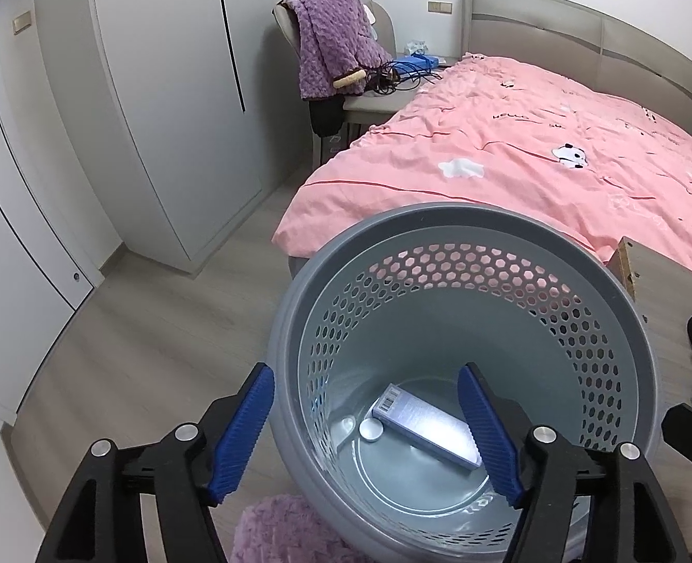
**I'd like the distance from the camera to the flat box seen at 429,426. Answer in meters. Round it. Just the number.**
0.34

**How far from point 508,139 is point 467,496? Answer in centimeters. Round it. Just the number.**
66

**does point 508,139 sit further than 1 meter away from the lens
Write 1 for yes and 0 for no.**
0

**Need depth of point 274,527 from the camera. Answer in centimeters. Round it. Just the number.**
26

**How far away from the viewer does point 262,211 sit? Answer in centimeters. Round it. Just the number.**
142

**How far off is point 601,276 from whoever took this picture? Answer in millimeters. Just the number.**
190

